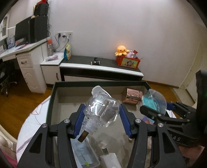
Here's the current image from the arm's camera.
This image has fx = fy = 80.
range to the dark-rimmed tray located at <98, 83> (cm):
20.0
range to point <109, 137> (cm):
14.6
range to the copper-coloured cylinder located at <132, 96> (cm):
20.0
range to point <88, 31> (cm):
93.1
